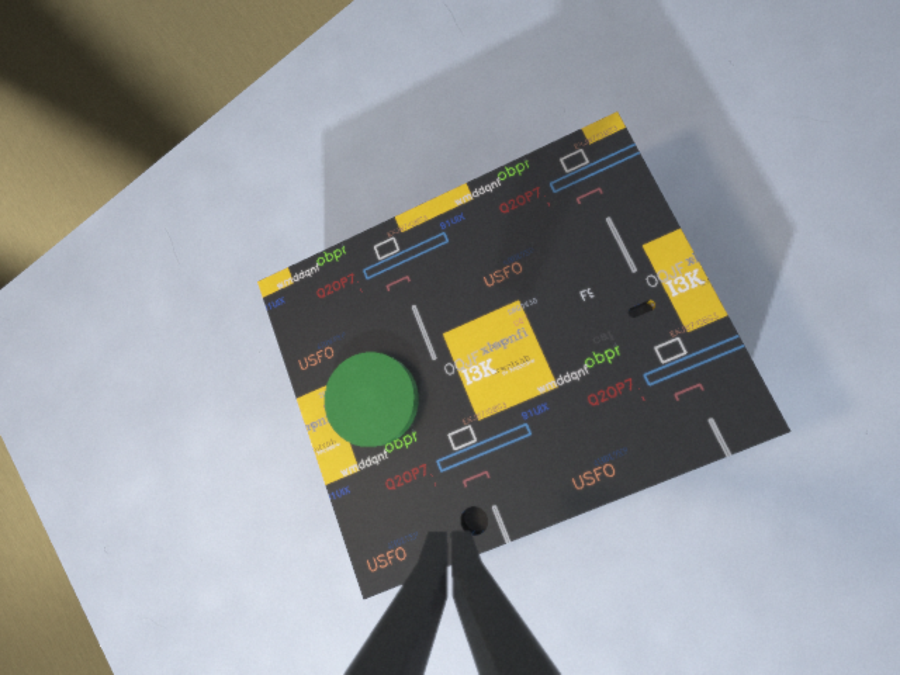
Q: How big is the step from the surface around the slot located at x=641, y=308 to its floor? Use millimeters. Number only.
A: 7
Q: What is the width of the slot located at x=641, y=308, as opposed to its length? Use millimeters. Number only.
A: 4
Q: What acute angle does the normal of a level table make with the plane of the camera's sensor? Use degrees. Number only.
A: 76
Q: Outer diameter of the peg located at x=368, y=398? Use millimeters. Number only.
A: 39
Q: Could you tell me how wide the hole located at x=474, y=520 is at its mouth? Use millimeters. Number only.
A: 11
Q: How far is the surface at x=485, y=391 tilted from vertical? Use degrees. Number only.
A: 90
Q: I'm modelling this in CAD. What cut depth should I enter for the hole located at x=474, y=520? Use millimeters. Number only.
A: 10
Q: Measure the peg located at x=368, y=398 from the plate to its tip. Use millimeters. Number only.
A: 8
